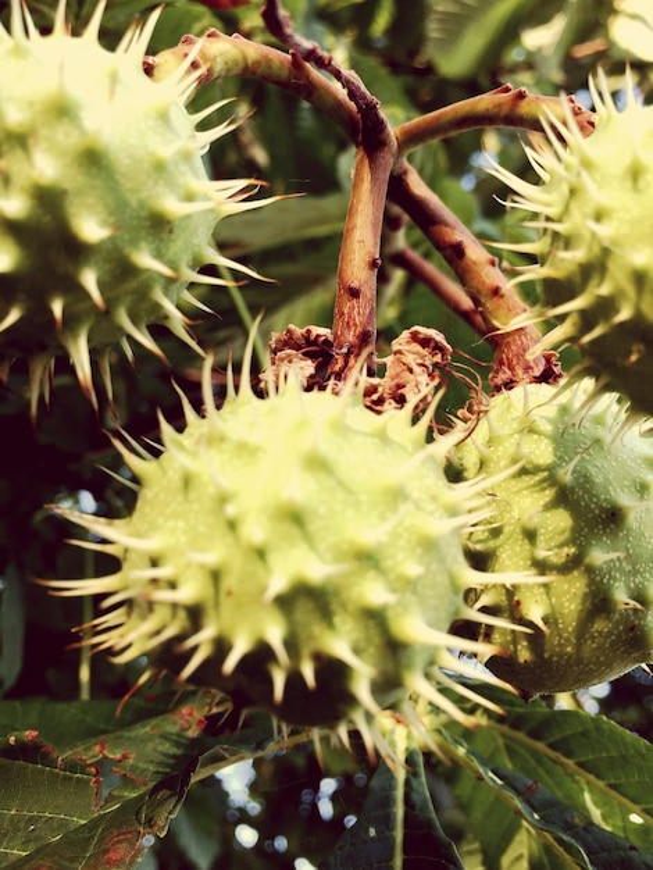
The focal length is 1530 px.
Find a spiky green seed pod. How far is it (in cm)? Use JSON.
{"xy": [291, 556], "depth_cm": 16.5}
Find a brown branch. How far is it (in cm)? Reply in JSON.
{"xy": [475, 280], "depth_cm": 22.5}
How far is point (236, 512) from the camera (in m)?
0.168
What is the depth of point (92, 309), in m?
0.179
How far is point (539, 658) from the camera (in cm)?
20.0
